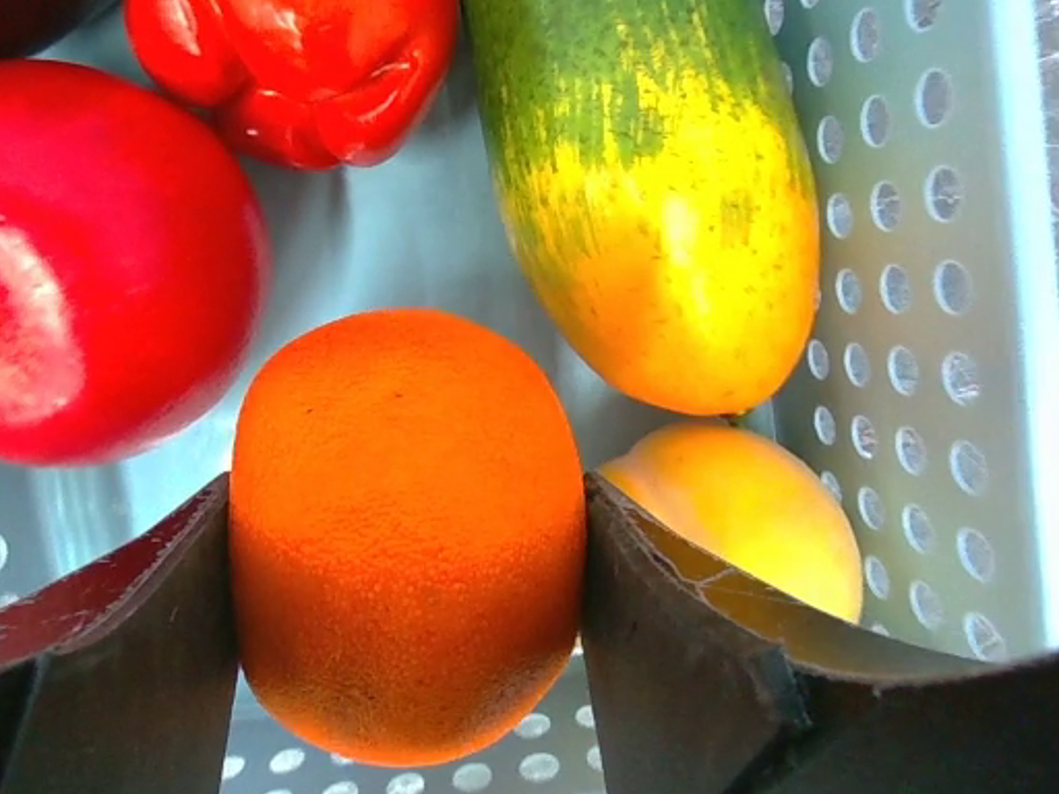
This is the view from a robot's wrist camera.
[request] If the camera swivels sideways, in which direction, left or right, does the red pepper @ column 294, row 15 get centred before it is lost?
[reply] Left
[request] For the shortest reach from an image edge to the yellow fruit @ column 718, row 482, should the arm enter from the right or left edge?
[reply] Right
[request] Of the two ends of the x-interval covering the orange @ column 410, row 522 and the red tomato @ column 46, row 255, which, right or left, is set by the red tomato @ column 46, row 255?
[reply] Left
[request] Sweeping the yellow fruit @ column 718, row 482 farther from the red pepper @ column 294, row 15: fingers go on which side of the yellow fruit @ column 718, row 482, right or left, in the camera view?
[reply] Left
